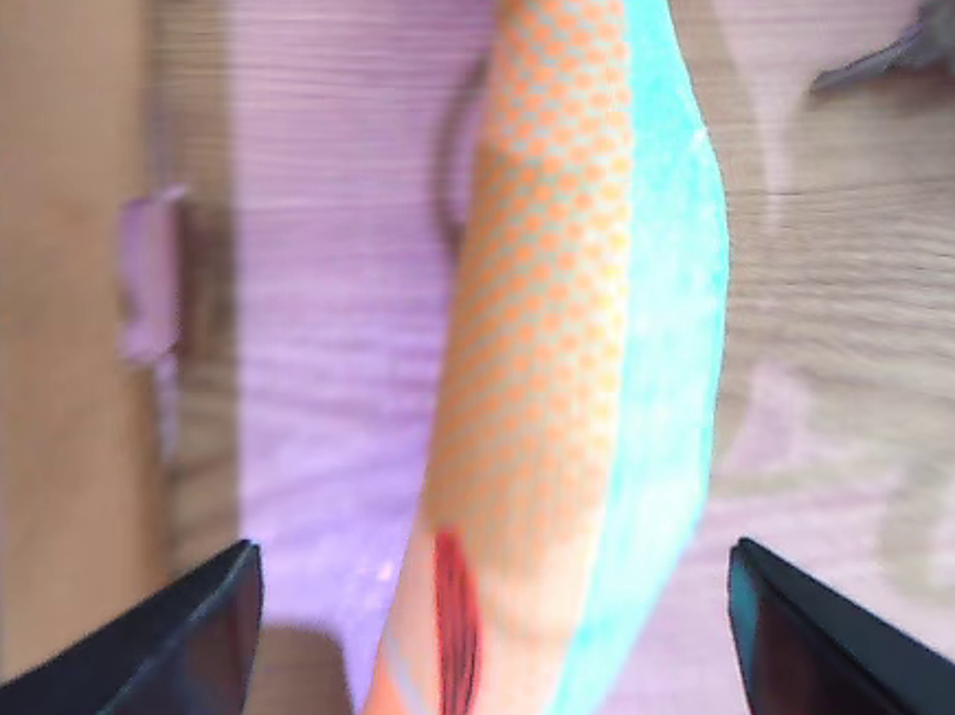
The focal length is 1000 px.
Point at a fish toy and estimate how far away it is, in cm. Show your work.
Pixel: (565, 382)
Edges: (448, 342), (719, 384)
Apparent span = √((719 - 448)² + (384 - 342)²) = 274 px
Actual span ≈ 4.9 cm
Depth = focal length · actual span / apparent span = 1000 · 4.9 / 274 = 17.9 cm
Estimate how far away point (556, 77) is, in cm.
17.5
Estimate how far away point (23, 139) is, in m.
0.179
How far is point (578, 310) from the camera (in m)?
0.166
